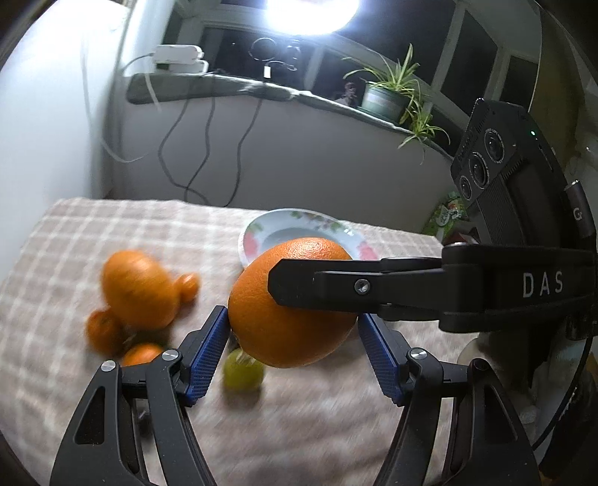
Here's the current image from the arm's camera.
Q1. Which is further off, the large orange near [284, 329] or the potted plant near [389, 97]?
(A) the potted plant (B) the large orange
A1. A

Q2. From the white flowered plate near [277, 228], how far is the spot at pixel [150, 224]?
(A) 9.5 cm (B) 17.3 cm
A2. B

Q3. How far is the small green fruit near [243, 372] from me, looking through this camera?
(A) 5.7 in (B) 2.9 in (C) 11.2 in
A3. A

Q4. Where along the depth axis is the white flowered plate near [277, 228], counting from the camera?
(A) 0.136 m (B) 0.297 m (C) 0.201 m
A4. B

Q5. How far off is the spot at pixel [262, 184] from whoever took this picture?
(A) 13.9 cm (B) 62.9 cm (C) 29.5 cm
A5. B

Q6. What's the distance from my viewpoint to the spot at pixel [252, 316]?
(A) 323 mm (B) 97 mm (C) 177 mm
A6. B

